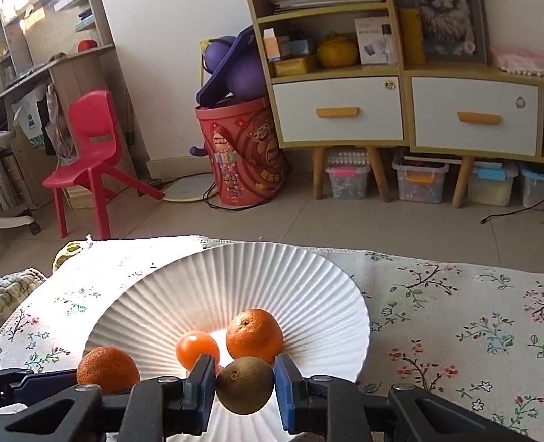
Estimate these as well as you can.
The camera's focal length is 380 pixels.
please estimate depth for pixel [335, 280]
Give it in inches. 11.1 inches.
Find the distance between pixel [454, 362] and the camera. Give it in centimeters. 23.7 centimeters.
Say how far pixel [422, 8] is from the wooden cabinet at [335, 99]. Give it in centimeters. 43.9 centimeters.
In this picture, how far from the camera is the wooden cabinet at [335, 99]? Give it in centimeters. 99.8 centimeters.
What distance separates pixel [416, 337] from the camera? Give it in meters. 0.263 meters.
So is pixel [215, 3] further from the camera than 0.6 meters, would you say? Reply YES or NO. YES.
